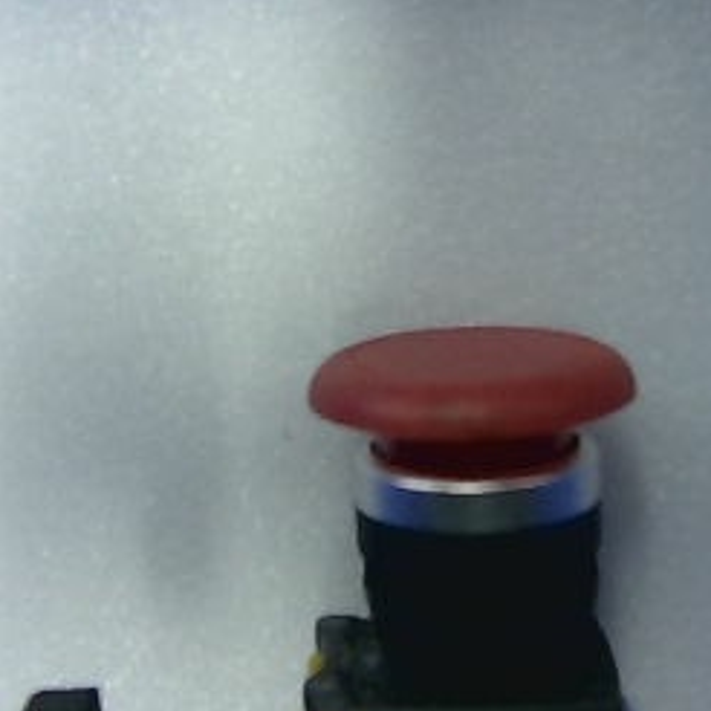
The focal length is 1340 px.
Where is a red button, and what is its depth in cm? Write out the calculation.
Pixel: (481, 400)
Edge pixels: (310, 401), (625, 401)
Apparent span = 625 − 310 = 315 px
Physical span ≈ 3.6 cm
Depth = focal length × physical span ÷ apparent span = 1340 × 3.6 ÷ 315 = 15.3 cm
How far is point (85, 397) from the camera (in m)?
0.183
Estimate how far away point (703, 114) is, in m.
0.179
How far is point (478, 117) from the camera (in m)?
0.180
